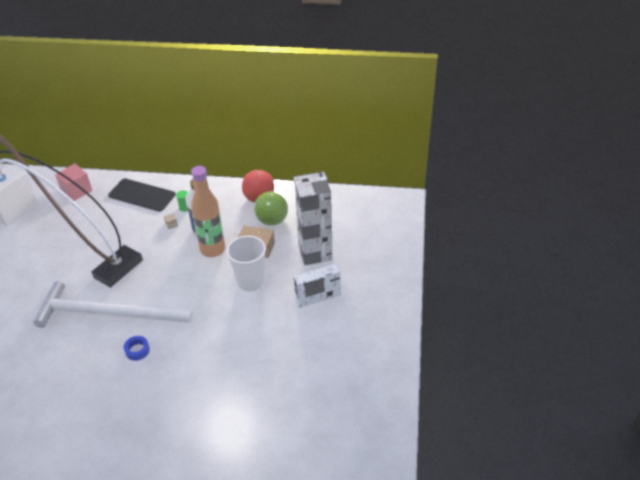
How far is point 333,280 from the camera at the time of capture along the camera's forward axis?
1.537m

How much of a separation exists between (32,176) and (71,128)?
683 millimetres

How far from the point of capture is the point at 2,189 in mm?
1707

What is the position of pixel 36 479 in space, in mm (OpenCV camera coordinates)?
(-502, 424, 1291)

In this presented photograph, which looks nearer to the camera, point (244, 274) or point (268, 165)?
point (244, 274)

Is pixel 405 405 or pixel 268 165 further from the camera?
pixel 268 165

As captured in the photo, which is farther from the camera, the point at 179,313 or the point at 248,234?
the point at 248,234

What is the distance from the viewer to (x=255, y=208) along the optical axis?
1.710m

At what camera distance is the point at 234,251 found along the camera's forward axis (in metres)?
1.575

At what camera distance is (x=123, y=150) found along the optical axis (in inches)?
89.26

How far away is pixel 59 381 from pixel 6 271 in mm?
360

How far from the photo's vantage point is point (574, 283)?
2.527 m

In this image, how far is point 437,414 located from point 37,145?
4.888ft

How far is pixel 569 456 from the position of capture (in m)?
2.064

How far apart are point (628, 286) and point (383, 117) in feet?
3.650

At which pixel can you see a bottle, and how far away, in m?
(206, 216), 1.583 m

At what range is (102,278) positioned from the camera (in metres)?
1.602

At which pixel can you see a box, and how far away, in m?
(317, 285), 1.529 m

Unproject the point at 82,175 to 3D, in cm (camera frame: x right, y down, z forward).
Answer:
(-58.8, -16.0, 180.5)
